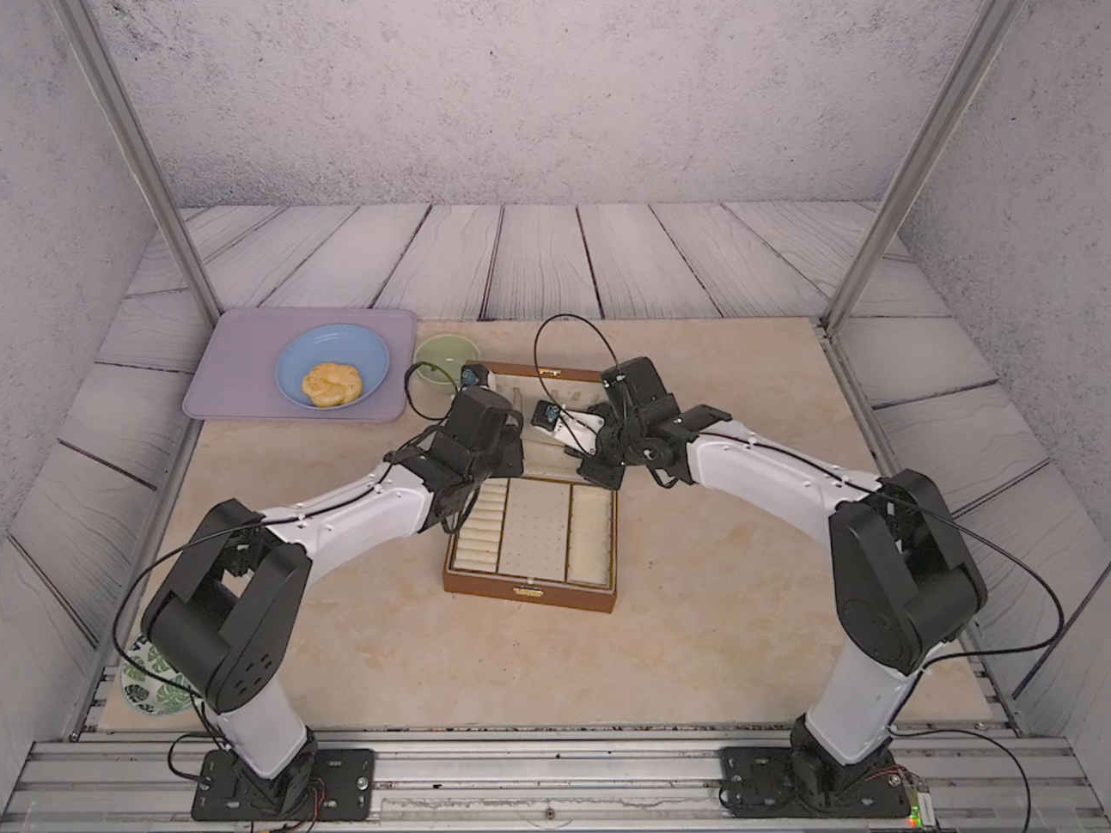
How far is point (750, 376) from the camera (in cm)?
116.0
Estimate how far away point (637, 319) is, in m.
1.26
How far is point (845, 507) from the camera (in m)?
0.51
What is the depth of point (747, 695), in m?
0.81
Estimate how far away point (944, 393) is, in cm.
97.9
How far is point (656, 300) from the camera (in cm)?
123.8
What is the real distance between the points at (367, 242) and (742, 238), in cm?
65.4
